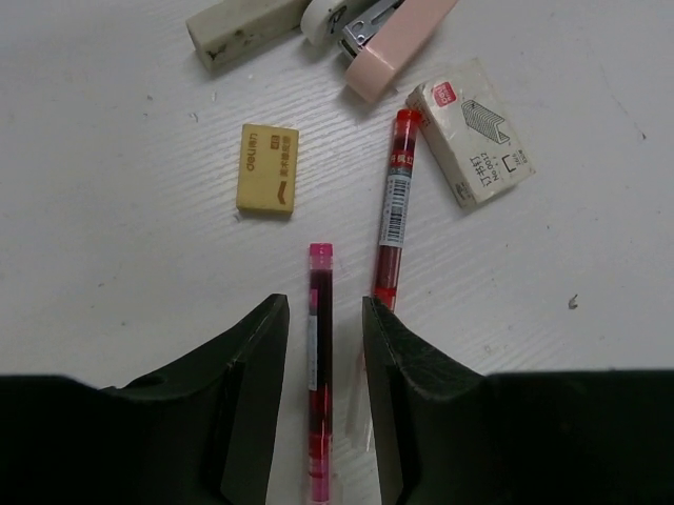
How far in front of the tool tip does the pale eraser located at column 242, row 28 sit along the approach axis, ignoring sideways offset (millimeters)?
81 millimeters

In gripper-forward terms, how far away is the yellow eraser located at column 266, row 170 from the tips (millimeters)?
43 millimeters

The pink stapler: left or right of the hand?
right

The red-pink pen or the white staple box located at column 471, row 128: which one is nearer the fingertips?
the red-pink pen

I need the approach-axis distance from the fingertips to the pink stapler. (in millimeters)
78 millimeters

